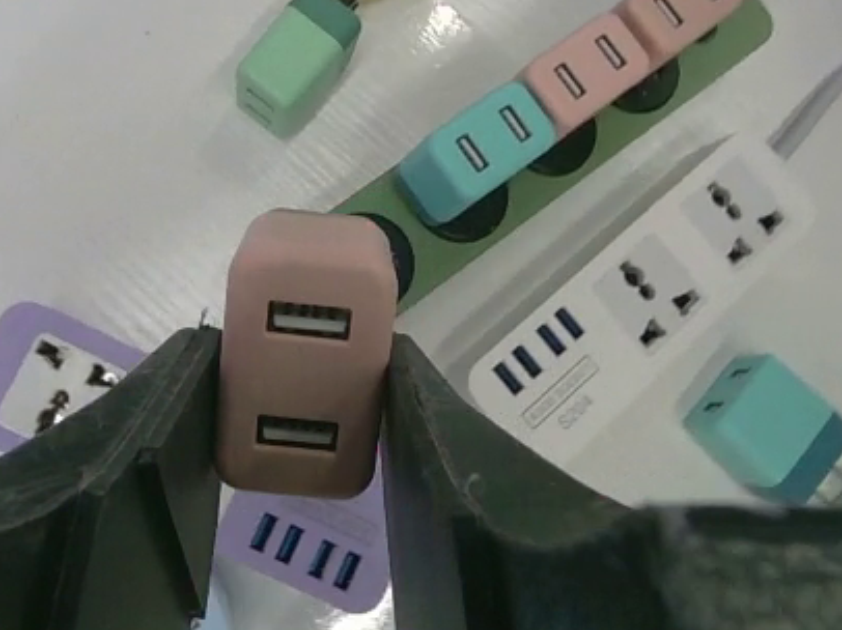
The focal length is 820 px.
Judging sizes from this photo as if everything were the same distance away, would you underestimate or overestimate the size of the purple power strip at (44, 371) relative to the pink two-port charger plug at (305, 293)? -> underestimate
Cutting the print down the middle and keeping only the right piece, would you still have most of the purple power strip at (44, 371)? -> no
Which way would a fan aimed from the white power strip at (650, 284) at the pink two-port charger plug at (305, 293) push the air, left or right as seen by the camera? -> left
Which direction would be a mistaken instruction for sliding from the white power strip at (650, 284) over to the purple power strip at (44, 371) in this image, left or right? -> right
Suppose the pink two-port charger plug at (305, 293) is rotated so it points at the long green power strip at (480, 222). Does it then point left or right in the camera's view? -> right
